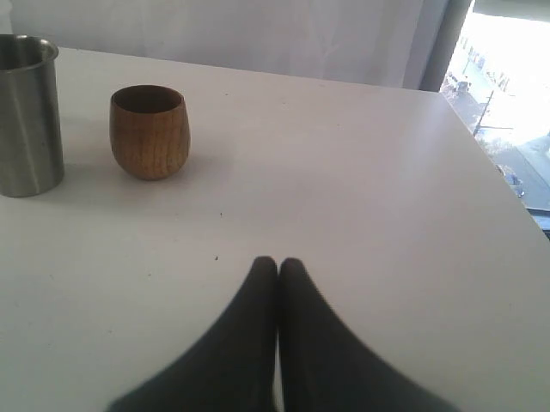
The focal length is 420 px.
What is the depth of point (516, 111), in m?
1.992
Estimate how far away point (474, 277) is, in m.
0.389
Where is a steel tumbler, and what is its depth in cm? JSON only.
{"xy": [31, 154], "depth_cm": 38.2}
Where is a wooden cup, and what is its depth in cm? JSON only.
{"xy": [149, 124], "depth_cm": 41.2}
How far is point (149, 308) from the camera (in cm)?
32.0
